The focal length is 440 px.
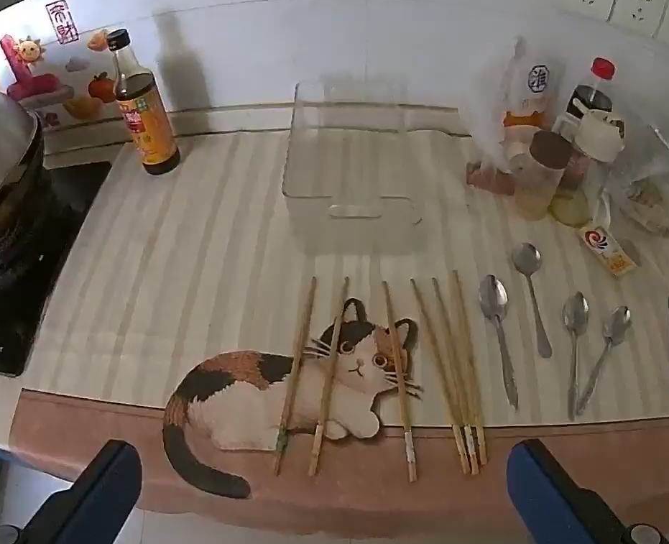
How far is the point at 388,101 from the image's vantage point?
2.134 ft

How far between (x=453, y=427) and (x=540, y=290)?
21.3 cm

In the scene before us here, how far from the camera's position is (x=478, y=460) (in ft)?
1.277

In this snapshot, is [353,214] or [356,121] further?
[356,121]

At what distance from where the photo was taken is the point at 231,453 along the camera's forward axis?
0.401 m

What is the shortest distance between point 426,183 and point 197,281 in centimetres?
34.1

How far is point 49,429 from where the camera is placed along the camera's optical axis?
1.338ft

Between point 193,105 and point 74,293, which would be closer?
point 74,293

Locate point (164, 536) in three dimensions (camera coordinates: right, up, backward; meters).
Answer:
(-0.468, -0.717, -0.978)

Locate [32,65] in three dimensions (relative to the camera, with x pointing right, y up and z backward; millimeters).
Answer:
(-508, 370, -560)

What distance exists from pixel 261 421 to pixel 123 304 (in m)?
0.239

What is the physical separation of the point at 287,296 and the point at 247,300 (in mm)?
47

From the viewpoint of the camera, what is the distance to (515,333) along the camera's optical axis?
471mm

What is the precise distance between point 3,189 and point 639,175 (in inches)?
34.59

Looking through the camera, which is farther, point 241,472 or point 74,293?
point 74,293

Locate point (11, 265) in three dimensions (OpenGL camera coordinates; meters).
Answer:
(-0.475, 0.021, -0.522)

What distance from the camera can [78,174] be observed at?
659 millimetres

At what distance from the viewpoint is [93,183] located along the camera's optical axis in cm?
64.2

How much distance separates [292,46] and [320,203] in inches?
11.38

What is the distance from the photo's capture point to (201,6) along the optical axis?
1.702ft

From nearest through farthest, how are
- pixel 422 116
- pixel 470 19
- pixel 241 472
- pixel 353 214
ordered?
pixel 241 472, pixel 353 214, pixel 470 19, pixel 422 116

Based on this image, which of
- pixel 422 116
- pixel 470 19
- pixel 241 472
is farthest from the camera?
pixel 422 116

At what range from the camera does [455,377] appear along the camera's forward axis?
441mm
